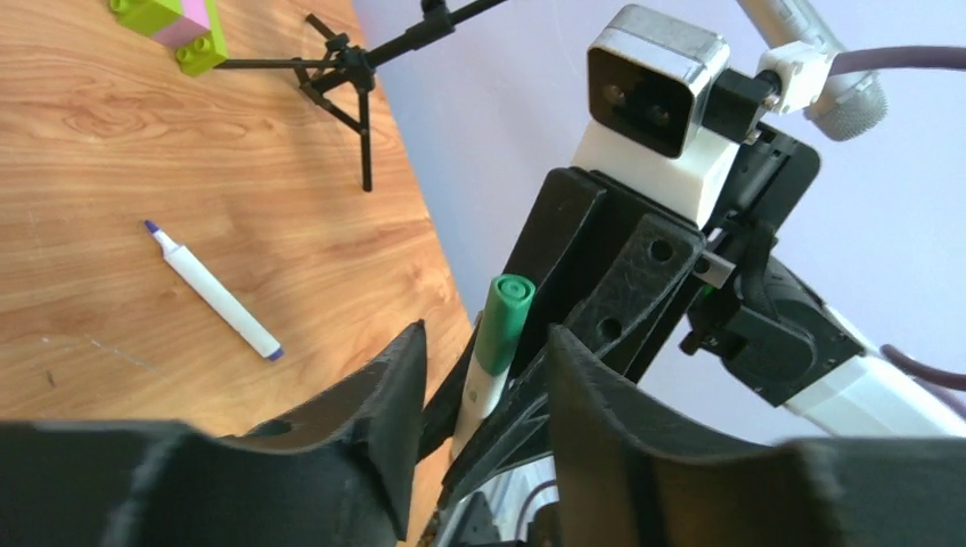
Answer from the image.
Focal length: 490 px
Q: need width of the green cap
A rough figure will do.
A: 11 millimetres
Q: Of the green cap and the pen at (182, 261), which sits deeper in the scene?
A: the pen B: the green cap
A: A
